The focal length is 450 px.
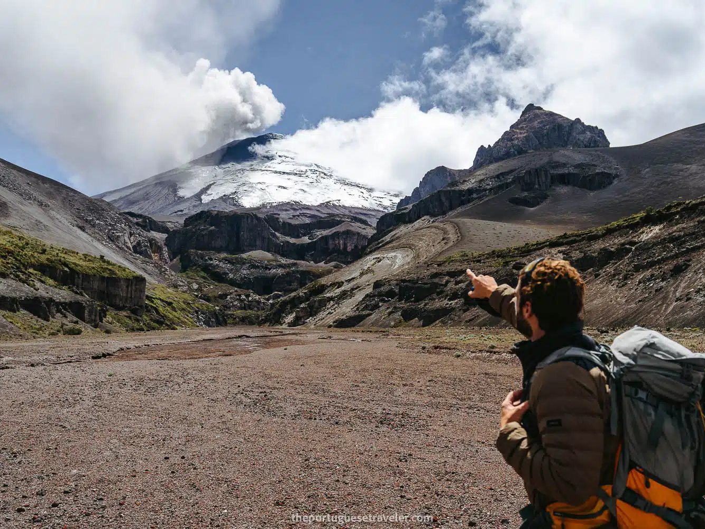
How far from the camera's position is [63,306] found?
45.2m

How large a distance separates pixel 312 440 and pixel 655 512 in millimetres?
6972

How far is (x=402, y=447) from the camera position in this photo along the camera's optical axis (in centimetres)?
810

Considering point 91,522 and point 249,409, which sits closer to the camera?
point 91,522

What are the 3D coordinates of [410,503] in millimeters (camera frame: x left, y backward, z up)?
(-751, -5815, -3096)

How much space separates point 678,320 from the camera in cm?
2792

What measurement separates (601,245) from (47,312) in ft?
181

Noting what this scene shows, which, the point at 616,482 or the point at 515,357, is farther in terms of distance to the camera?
the point at 515,357

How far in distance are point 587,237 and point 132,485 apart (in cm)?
5621

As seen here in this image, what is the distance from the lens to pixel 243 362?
21762 millimetres

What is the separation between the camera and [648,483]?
7.10ft

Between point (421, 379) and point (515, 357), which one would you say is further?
point (515, 357)

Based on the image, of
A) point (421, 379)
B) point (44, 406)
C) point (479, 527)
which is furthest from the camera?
point (421, 379)

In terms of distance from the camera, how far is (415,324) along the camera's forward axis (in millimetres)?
56829

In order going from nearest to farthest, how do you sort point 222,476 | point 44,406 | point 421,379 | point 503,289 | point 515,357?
1. point 503,289
2. point 222,476
3. point 44,406
4. point 421,379
5. point 515,357

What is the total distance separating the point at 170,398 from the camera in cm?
1226

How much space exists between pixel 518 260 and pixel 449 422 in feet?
165

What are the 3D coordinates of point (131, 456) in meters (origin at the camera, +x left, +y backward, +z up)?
(3.59, -7.43, -3.13)

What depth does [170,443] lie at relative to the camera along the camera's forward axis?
26.8 feet

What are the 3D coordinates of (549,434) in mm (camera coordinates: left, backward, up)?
(-976, -2203, -839)

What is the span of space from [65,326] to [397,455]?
1731 inches

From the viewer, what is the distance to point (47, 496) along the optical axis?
583 cm

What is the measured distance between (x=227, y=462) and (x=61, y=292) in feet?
161
